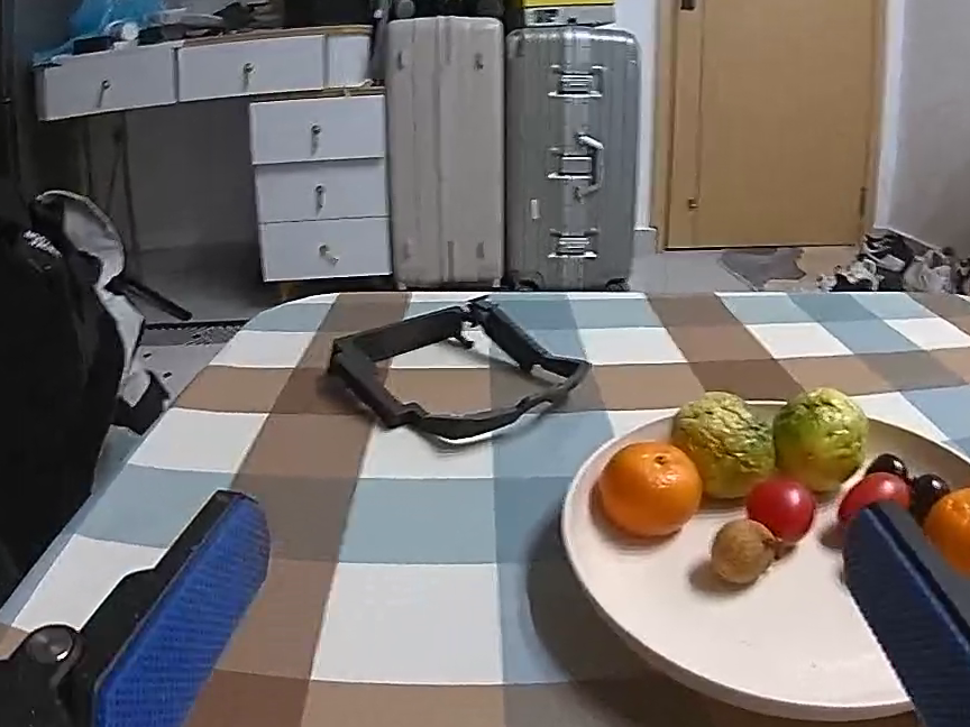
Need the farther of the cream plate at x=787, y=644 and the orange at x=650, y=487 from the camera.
The orange.

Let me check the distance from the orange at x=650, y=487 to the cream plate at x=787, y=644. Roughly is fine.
Approx. 8 cm.

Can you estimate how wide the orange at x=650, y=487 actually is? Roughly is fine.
Approx. 4 cm.

